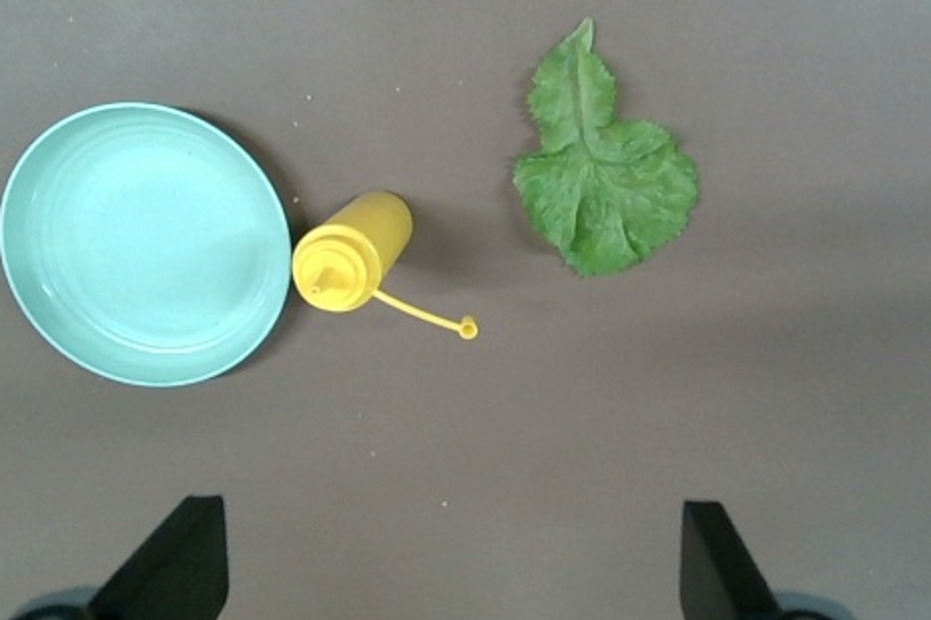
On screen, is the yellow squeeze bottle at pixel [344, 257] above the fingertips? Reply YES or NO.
YES.
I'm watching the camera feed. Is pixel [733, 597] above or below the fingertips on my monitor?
Pixel [733, 597] appears below the fingertips in the photo.
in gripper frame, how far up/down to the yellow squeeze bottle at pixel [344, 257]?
Move the gripper 22 millimeters up.
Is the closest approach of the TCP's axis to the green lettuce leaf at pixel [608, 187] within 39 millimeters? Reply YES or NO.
NO.
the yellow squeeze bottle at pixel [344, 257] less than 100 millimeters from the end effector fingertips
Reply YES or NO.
NO.
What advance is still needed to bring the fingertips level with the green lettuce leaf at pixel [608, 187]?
Around 378 millimeters forward.
